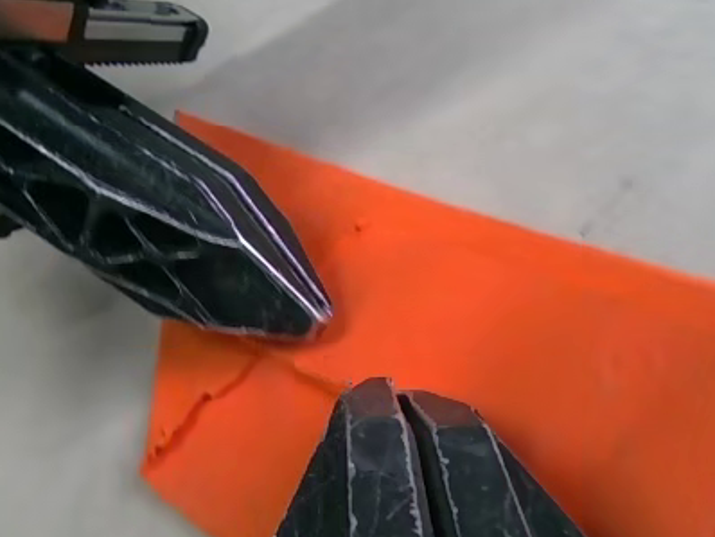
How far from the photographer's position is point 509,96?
147 millimetres

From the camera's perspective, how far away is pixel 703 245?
10.7 centimetres

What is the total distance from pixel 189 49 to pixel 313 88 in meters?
0.031

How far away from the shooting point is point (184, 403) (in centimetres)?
12.5

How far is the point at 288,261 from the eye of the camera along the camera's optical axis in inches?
4.59

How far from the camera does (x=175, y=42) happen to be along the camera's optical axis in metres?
0.152

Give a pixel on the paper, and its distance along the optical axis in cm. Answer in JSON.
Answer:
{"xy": [568, 347], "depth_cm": 10.2}

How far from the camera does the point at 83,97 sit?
12.0cm

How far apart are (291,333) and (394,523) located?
60 mm

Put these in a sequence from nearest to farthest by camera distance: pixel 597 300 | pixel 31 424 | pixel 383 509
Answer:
pixel 383 509
pixel 597 300
pixel 31 424

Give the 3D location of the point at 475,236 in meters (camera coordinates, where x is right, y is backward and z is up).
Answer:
(0.020, -0.122, 0.005)

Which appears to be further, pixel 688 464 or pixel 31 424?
pixel 31 424

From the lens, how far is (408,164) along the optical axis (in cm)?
14.0

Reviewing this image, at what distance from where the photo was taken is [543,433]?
96 mm

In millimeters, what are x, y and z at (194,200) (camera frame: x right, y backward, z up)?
(-26, -113, 11)

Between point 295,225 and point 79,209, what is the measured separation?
0.038 metres

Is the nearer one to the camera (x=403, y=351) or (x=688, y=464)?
(x=688, y=464)

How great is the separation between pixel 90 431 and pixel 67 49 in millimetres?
73
